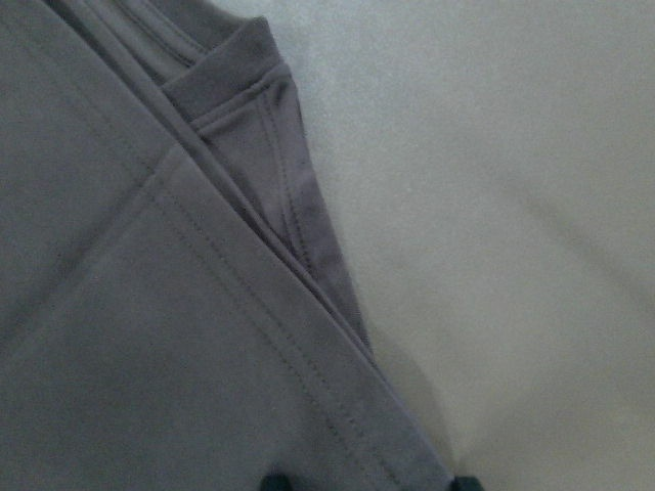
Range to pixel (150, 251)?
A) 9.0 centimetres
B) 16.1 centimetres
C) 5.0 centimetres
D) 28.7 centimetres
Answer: B)
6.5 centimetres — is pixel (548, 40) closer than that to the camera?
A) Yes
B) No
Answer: B)
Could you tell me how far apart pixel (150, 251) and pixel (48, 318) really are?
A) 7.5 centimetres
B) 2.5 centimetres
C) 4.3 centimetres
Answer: C)
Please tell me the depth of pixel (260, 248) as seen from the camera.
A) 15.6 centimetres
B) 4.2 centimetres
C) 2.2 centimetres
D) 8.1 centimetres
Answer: A)
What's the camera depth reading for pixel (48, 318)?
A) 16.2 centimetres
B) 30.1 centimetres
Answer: A)
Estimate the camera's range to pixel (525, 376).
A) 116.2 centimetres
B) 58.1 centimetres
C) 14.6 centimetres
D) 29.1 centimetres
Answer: C)
